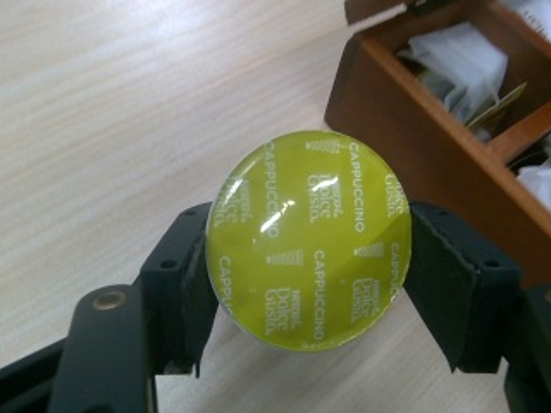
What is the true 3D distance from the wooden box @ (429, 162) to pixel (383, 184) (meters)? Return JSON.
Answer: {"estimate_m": 0.063}
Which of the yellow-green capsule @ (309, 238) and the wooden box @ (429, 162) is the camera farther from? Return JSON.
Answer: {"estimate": "wooden box"}
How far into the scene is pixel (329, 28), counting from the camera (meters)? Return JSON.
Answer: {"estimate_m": 0.219}
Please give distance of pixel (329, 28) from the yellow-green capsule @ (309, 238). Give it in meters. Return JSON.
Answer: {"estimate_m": 0.179}
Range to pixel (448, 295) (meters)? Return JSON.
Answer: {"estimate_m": 0.072}
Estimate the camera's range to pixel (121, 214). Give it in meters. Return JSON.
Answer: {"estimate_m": 0.157}
